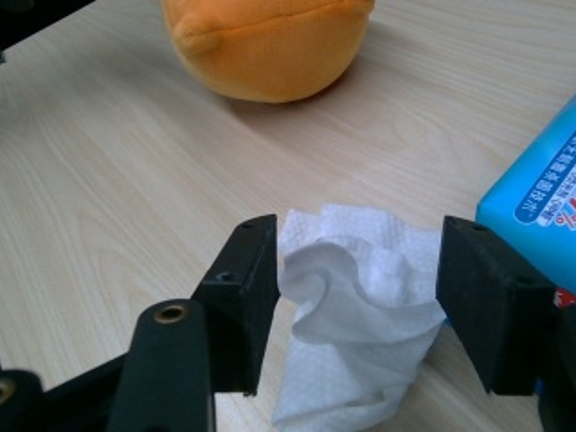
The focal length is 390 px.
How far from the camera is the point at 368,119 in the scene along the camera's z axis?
0.797 ft

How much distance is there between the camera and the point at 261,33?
0.209 metres

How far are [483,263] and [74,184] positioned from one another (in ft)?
0.938

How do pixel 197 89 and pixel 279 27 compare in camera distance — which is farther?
pixel 197 89

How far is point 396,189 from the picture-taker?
0.667 feet

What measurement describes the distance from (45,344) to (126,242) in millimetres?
65

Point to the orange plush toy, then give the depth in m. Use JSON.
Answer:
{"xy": [267, 45], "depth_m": 0.213}

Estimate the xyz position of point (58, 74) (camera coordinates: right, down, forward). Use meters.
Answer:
(-0.229, -0.142, 0.410)

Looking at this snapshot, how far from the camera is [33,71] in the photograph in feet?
1.421

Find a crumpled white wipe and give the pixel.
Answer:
[357, 297]

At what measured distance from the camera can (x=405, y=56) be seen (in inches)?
10.70

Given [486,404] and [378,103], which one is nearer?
[486,404]

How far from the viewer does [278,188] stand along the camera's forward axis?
0.229m

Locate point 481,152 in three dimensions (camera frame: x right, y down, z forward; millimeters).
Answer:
(104, -34, 202)

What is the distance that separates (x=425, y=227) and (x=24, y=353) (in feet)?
0.694

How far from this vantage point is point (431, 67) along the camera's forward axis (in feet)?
0.843

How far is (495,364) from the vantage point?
6.9 cm

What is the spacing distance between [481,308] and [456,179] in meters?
0.136

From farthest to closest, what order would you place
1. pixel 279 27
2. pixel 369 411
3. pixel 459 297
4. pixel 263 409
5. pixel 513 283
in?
pixel 279 27 > pixel 263 409 > pixel 369 411 > pixel 459 297 > pixel 513 283
